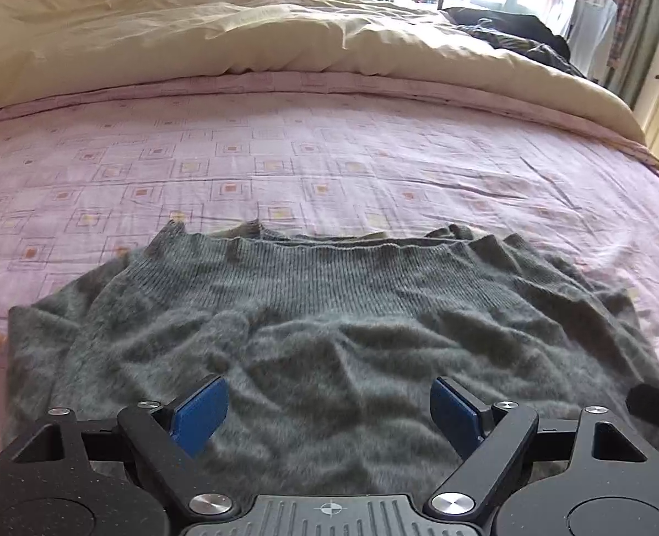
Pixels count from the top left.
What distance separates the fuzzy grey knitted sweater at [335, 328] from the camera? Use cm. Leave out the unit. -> 21.8
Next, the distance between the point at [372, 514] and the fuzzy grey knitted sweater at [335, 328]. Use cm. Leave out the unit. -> 16.0
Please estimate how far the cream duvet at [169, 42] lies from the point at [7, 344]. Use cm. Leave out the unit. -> 47.6
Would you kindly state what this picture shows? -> The picture shows a grey knitted garment lying on a pink patterned bed sheet in front of a two-fingered gripper, with a cream duvet behind it.
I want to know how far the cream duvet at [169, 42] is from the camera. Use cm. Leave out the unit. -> 49.1
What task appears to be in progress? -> Handling or folding a garment on a bed.
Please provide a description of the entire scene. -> A grey knitted garment with a ribbed edge lies on a bed covered with a pink sheet patterned with small squares. A cream duvet is bunched up along the far side of the bed, with some dark fabric and a bright area visible behind it. A dark gripper with two blue-padded fingers appears along the bottom of the view.
